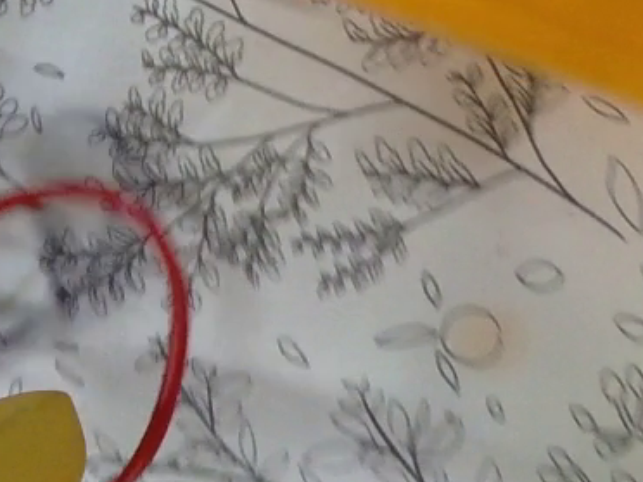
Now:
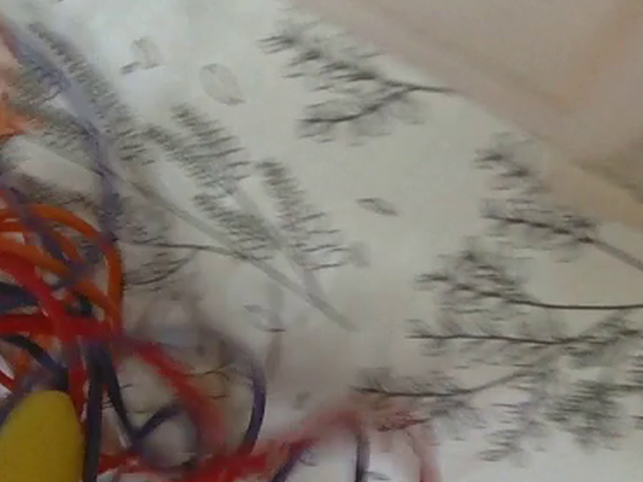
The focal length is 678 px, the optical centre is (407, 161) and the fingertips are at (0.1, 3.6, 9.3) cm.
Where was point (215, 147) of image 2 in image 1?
out of view
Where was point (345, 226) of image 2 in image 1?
[20, 95]
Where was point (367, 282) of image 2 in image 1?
[43, 146]
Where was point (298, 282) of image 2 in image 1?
out of view
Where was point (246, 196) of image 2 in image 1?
out of view
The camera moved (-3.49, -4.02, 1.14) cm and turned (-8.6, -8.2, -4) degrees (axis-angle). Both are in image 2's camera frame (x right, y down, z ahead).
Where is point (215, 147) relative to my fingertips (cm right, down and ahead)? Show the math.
Same point in image 1: out of view, so can't triangulate
Depth by eye ≈ 10.1 cm
Right of the camera = (x − centre x) × depth ÷ focal length = (215 − 407) × 10.1 ÷ 678 = -2.9 cm
Down from the camera = (y − centre y) × depth ÷ focal length = (147 − 161) × 10.1 ÷ 678 = -0.2 cm
From the fingertips = (right, down, depth) − fingertips = (-2.9, -0.2, 10.1) − (0.1, 3.6, 9.3) = (-3.0, -3.8, 0.8) cm
Between the fingers? no
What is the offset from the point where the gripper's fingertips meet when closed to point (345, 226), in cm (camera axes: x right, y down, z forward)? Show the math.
Same point in image 1: (20, 95)
Lens distortion: small
Corrected for the turn = (20, 95) rotated by (8.6, 8.2, 4) degrees = (140, -25)
Shift in y = -25 − 226 = -251 px
Pixels from centre = -25 − 161 = -186 px
Depth = (focal length × move down − pixels from centre × move ahead) ÷ shift = (678 × (-4.02) − (-186) × 1.14) ÷ (-251) = (-2725.56 − (-212.04)) ÷ (-251) = -2513.52 ÷ (-251) = 10.0 cm
Right of the camera = (x − centre x) × depth ÷ focal length = (345 − 407) × 10.0 ÷ 678 = -0.9 cm
Down from the camera = (y − centre y) × depth ÷ focal length = (226 − 161) × 10.0 ÷ 678 = 1.0 cm
From the fingertips = (right, down, depth) − fingertips = (-0.9, 1.0, 10.0) − (0.1, 3.6, 9.3) = (-1.0, -2.6, 0.7) cm
Between the fingers? no
